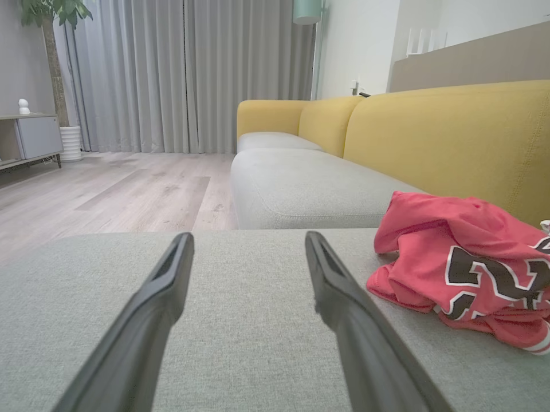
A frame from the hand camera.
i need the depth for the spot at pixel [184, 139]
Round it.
Approx. 12 ft.
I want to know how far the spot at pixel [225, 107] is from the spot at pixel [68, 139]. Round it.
Approx. 6 ft.
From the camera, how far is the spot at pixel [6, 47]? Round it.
Approx. 7 ft.
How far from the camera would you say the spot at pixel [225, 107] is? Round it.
Approx. 12 ft.
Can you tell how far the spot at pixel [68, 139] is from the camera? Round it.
Approx. 9 ft.
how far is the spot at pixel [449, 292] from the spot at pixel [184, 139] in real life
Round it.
Approx. 12 ft.
